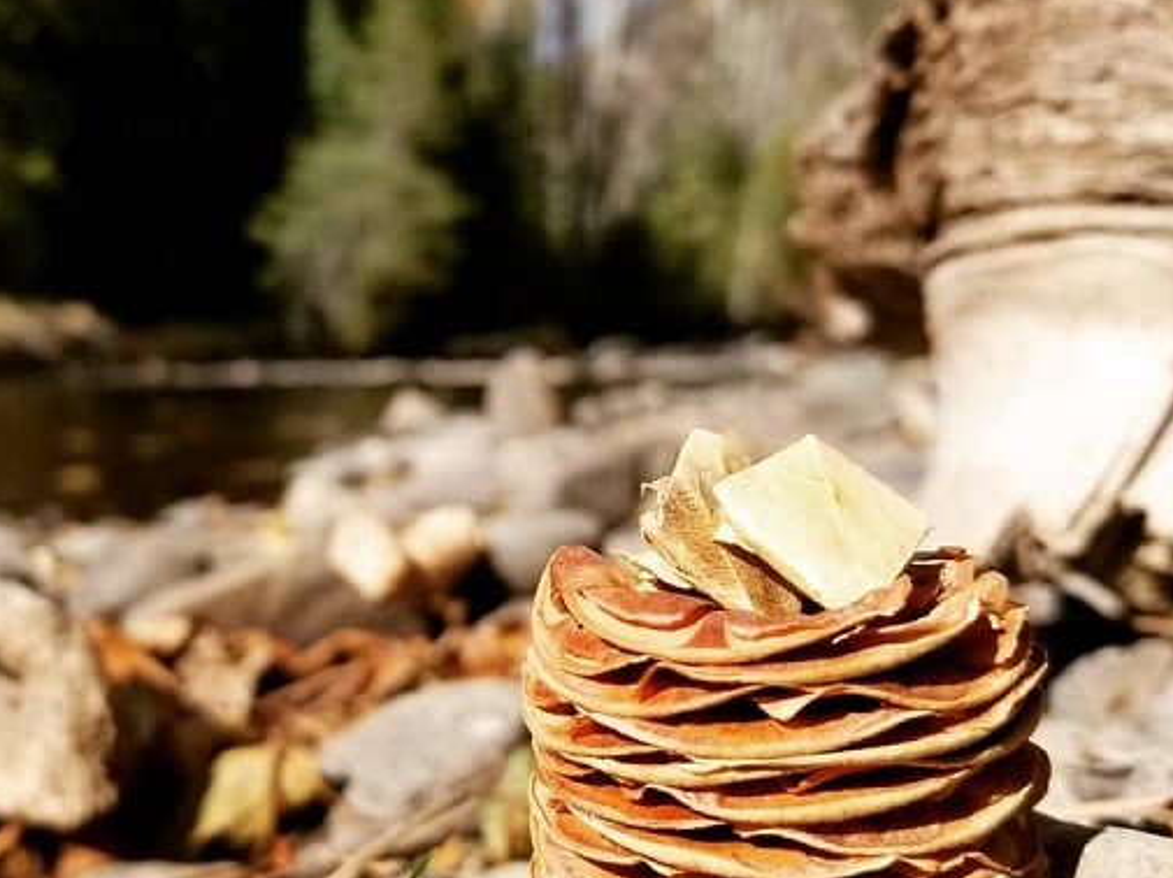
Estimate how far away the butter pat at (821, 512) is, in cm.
14.3
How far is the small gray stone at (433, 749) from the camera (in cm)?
28.8
